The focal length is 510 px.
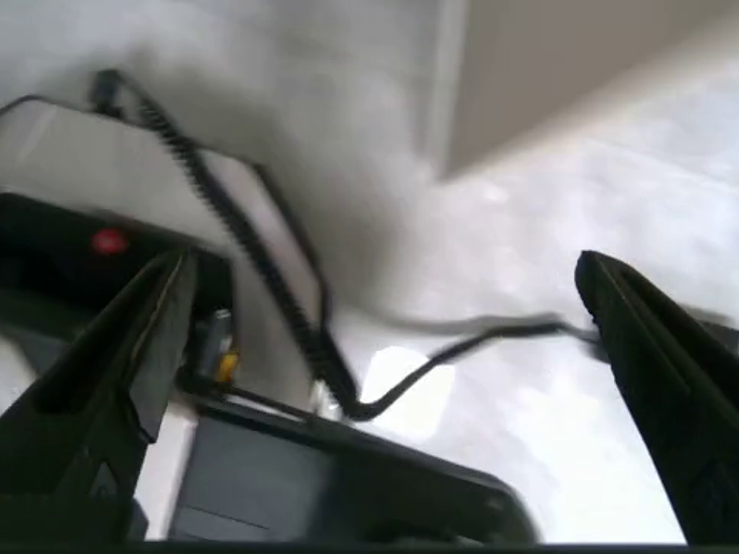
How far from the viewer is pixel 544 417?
2.530 ft

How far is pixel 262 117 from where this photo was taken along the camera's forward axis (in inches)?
29.12

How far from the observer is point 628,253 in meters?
0.752

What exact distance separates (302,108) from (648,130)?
50.2 centimetres

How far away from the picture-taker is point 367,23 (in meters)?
0.729

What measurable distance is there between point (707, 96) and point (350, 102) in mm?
512

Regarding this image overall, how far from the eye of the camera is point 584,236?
2.450 feet

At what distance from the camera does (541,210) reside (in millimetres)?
745

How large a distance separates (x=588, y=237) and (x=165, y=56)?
2.220 feet

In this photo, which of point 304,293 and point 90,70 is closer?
point 304,293

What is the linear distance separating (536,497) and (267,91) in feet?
2.440

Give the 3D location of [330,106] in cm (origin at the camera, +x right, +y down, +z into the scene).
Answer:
(-5.8, -24.9, 73.7)

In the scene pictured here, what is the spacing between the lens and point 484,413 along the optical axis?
0.775m

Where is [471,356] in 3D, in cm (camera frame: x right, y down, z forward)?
(15.3, 11.9, 76.4)

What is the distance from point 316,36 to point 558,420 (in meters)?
0.674

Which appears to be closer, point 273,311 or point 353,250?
point 273,311

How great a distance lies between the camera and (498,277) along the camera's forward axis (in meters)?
0.754

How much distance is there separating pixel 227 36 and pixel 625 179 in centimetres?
61.7

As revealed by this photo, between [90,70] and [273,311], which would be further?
[90,70]

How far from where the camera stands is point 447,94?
2.418 feet

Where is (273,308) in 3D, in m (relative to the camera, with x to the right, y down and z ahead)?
(-0.100, 0.033, 0.525)
